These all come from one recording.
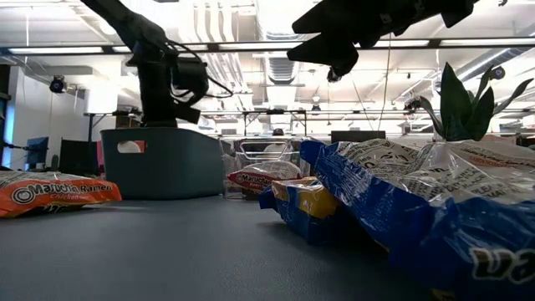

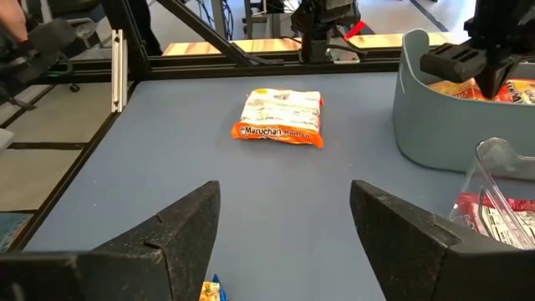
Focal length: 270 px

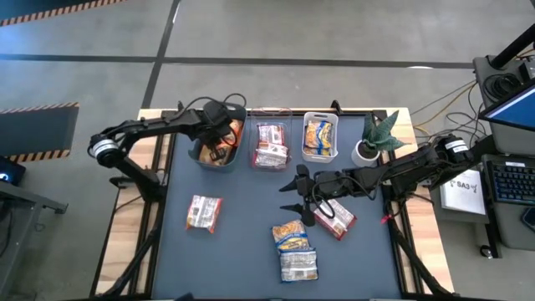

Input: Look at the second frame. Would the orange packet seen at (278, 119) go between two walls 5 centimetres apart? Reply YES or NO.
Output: NO
